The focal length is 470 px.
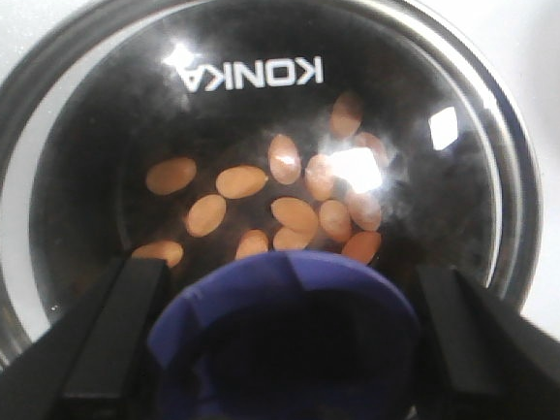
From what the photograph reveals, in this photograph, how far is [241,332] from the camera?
0.247 ft

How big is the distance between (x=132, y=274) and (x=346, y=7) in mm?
108

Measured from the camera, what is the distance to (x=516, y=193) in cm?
15.1

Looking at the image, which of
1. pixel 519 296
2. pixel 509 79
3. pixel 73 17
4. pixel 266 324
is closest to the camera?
pixel 266 324

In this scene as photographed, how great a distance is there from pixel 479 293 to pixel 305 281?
1.24 inches

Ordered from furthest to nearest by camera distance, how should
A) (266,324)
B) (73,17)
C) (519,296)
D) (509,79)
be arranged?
(509,79) > (519,296) > (73,17) > (266,324)

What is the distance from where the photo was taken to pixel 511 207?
6.05 inches

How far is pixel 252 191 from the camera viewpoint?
0.170 m

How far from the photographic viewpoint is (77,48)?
143 mm

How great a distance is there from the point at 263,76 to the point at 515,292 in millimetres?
111

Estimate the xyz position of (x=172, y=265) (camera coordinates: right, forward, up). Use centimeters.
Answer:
(-3.9, 17.5, -2.0)

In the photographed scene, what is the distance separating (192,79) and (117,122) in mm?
30

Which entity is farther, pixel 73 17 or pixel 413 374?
pixel 73 17

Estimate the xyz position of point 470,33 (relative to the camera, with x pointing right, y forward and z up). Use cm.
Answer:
(10.7, 26.2, 9.9)

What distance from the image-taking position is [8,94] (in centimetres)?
14.0

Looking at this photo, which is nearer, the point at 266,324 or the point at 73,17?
the point at 266,324

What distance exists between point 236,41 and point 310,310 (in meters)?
0.108

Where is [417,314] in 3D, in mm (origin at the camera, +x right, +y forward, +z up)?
(24, 83, -18)

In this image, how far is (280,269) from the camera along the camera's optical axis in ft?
0.243

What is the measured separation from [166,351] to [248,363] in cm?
1.3

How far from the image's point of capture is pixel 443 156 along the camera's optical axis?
160mm

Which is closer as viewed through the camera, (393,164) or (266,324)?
(266,324)

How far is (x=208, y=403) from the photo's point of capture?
0.250 ft
